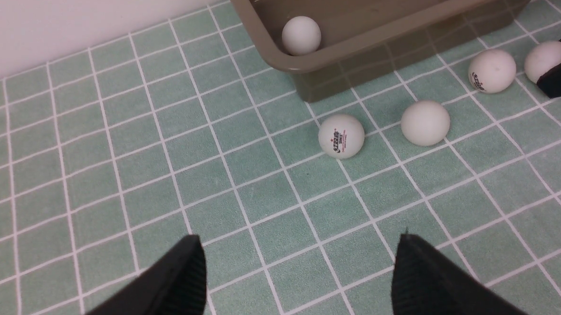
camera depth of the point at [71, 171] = 419 millimetres
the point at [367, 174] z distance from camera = 381 millimetres
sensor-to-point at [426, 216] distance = 355 millimetres
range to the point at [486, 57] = 385 millimetres
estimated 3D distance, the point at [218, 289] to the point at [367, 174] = 160 millimetres
